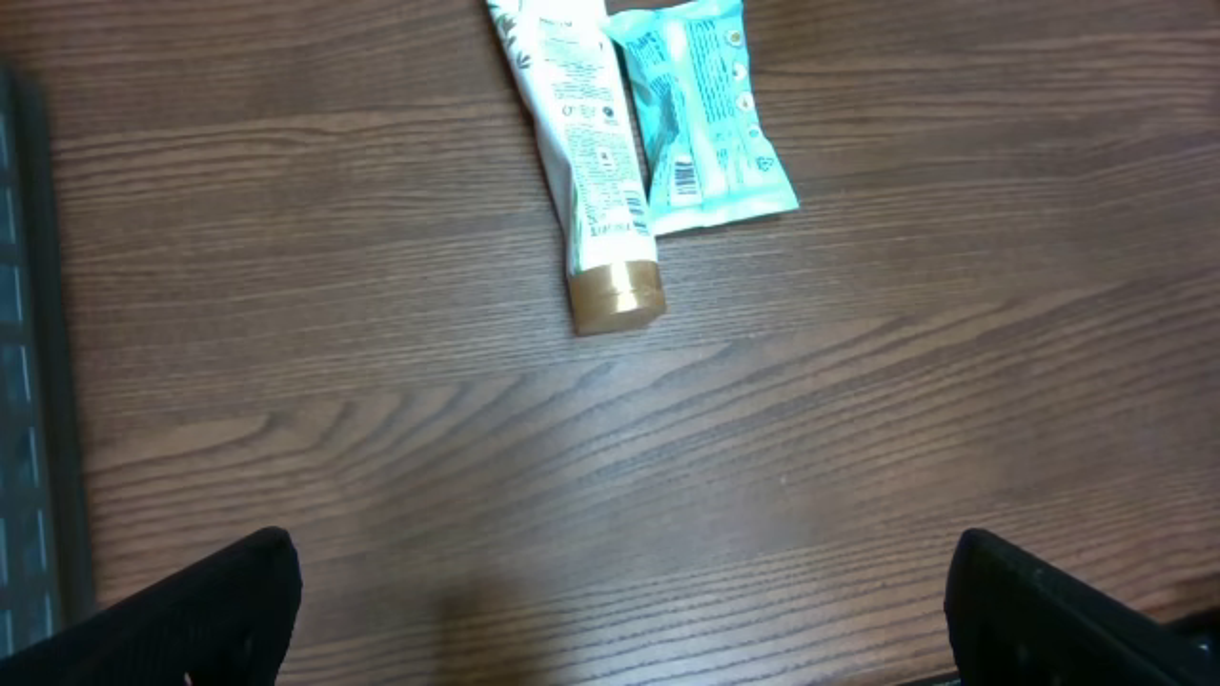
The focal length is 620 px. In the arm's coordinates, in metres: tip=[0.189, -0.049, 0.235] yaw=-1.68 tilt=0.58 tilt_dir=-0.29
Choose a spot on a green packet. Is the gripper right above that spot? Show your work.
Green packet: at (721, 183)
Spot straight below the gripper: (556, 458)
Offset right in the picture ≈ 0.086 m
Offset up in the picture ≈ 0.151 m
Picture right, in the arm's axes = (cos(yaw), sin(yaw)) = (cos(-1.68), sin(-1.68)) = (-0.109, -0.994)
Picture up, in the arm's axes = (-sin(yaw), cos(yaw)) = (0.994, -0.109)
Move = offset right · picture right + offset up · picture up = 0.086 · (-0.109, -0.994) + 0.151 · (0.994, -0.109) = (0.141, -0.102) m
Goal = tip + move = (0.189, -0.049) + (0.141, -0.102) = (0.330, -0.151) m
Distance to move = √(0.141² + (-0.102)²) = 0.174 m
Lined up (within 0.02 m)? 0.174 ≥ 0.02, so no
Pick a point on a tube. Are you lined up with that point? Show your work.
Tube: at (557, 44)
Spot straight below the gripper: (556, 458)
Offset right in the picture ≈ -0.005 m
Offset up in the picture ≈ 0.221 m
Picture right, in the arm's axes = (cos(yaw), sin(yaw)) = (cos(-1.68), sin(-1.68)) = (-0.109, -0.994)
Picture up, in the arm's axes = (-sin(yaw), cos(yaw)) = (0.994, -0.109)
Move = offset right · picture right + offset up · picture up = -0.005 · (-0.109, -0.994) + 0.221 · (0.994, -0.109) = (0.220, -0.019) m
Goal = tip + move = (0.189, -0.049) + (0.220, -0.019) = (0.409, -0.068) m
Distance to move = √(0.220² + (-0.019)²) = 0.221 m
Lined up (within 0.02 m)? 0.221 ≥ 0.02, so no
